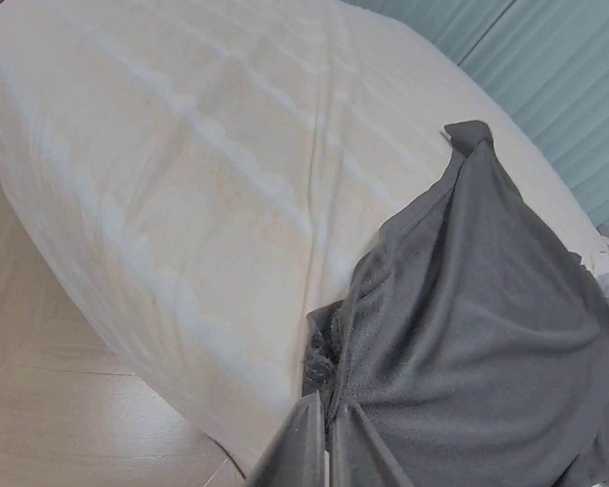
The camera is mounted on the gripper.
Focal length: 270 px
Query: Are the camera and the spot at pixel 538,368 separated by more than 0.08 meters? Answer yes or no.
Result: yes
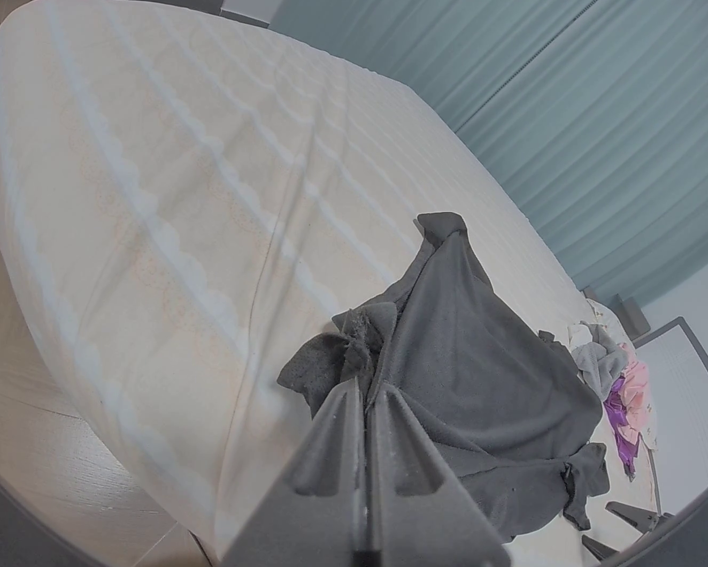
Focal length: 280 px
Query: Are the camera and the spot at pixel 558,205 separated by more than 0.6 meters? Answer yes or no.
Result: yes
